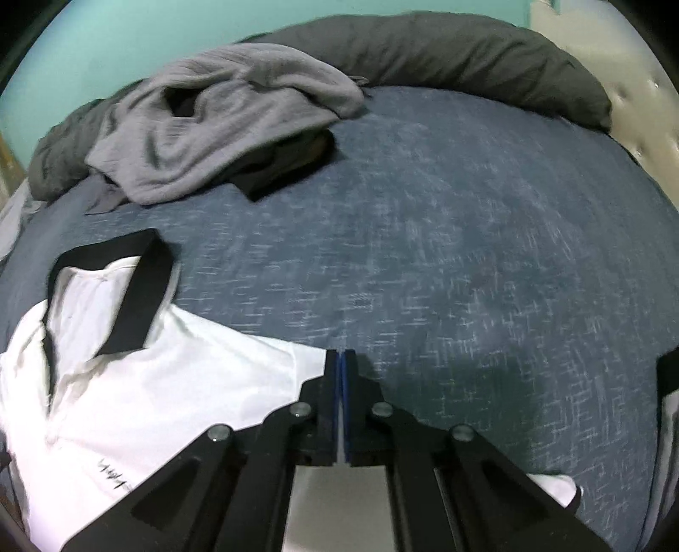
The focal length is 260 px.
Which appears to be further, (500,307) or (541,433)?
(500,307)

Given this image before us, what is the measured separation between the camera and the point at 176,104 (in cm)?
28.7

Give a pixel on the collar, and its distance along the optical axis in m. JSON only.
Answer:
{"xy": [140, 293], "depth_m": 0.157}

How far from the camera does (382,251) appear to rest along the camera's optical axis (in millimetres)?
176

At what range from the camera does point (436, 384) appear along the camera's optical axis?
123 millimetres

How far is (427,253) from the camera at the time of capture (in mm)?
172

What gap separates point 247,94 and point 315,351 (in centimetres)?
34.8

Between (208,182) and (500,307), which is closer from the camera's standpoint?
(500,307)

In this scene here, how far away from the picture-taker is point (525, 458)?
0.09 metres

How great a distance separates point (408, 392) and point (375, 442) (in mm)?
59

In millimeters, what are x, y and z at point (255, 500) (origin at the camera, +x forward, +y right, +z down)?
(43, -19, 47)

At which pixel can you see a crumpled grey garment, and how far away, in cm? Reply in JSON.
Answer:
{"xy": [221, 119], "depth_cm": 25.4}

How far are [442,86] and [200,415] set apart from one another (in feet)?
1.85

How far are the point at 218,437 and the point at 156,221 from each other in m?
0.27

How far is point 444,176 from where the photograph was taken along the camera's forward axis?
22.1 cm

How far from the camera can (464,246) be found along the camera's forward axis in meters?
0.17

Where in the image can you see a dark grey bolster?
[467, 55]

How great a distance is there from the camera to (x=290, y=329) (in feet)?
0.49

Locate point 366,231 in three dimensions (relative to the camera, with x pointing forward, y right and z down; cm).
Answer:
(18.8, 2.1, -4.4)

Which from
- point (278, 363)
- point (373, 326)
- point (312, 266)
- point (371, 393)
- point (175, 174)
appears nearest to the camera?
point (371, 393)
